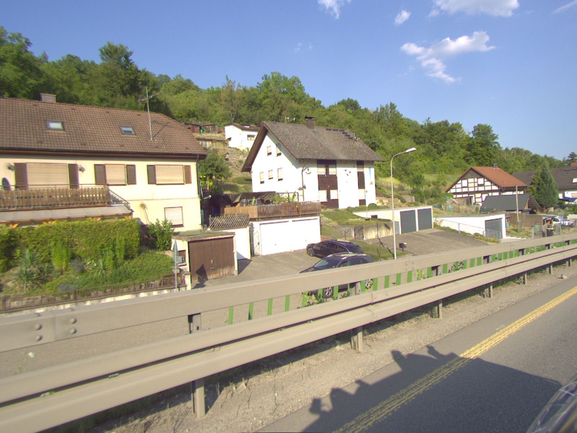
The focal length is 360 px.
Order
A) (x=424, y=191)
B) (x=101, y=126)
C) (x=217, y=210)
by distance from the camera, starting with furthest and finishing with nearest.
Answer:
1. (x=424, y=191)
2. (x=217, y=210)
3. (x=101, y=126)

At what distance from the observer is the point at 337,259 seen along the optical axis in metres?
18.0

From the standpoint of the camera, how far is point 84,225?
17275 millimetres

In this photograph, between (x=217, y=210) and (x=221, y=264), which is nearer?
(x=221, y=264)

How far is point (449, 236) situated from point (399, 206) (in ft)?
19.2

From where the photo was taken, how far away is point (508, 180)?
63064 mm

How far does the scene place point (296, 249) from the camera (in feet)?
93.9

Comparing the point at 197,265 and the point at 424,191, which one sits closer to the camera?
the point at 197,265

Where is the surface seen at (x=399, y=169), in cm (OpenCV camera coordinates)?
(2272, -920, 7365)

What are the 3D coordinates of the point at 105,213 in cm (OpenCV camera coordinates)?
(-955, -17, 1860)

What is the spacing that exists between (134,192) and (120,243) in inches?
208

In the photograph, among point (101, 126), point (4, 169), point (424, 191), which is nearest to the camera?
point (4, 169)

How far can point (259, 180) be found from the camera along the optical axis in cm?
4523

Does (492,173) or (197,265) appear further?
(492,173)

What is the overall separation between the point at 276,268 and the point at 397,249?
8.58 m

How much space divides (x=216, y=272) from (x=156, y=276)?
3.54 m

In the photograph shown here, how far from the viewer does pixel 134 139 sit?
23.1 m

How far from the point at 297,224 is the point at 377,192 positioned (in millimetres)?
21042

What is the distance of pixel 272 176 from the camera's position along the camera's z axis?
140 feet

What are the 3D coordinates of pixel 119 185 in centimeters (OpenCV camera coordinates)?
(-1042, -185, 2187)

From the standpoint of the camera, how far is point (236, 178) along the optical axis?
47481mm

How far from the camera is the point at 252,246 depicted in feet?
90.1

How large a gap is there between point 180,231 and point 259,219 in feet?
19.0
